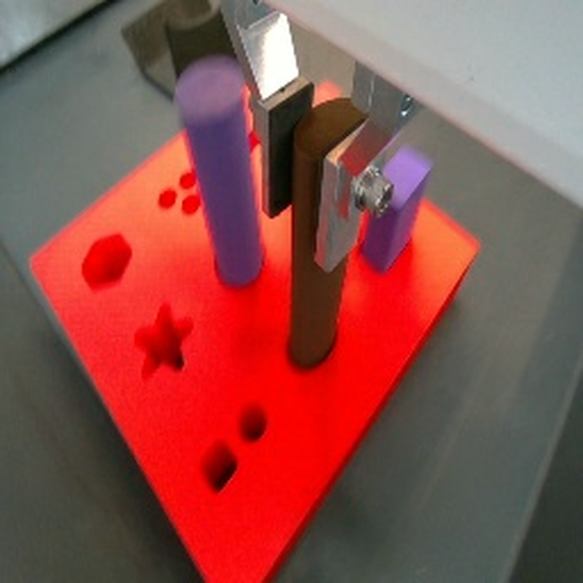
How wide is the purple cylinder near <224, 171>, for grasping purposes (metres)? 0.029 metres
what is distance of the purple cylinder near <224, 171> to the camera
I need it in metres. 0.175 metres
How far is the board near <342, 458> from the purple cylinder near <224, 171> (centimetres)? 12.9 centimetres
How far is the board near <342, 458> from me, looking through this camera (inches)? 7.6 inches
